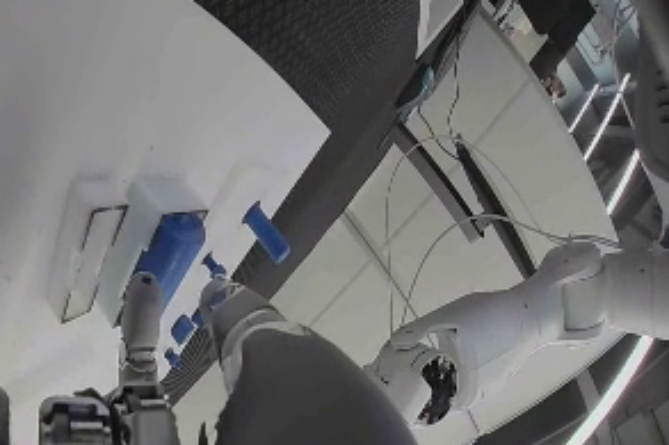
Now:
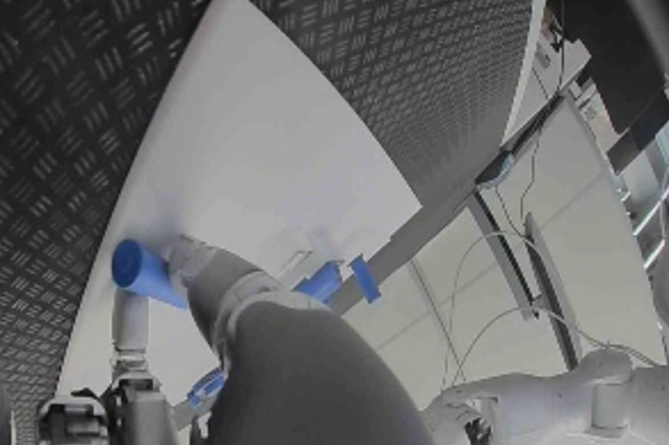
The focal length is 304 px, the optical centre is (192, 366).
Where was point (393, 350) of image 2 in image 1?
[340, 306]
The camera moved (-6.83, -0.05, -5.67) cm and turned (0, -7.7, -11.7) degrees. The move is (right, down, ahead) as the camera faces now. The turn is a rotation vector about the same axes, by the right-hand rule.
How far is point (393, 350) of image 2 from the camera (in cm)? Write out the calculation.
In image 1: (340, 306)
Lens distortion: too large to triangulate
Estimated depth ~ 131.4 cm
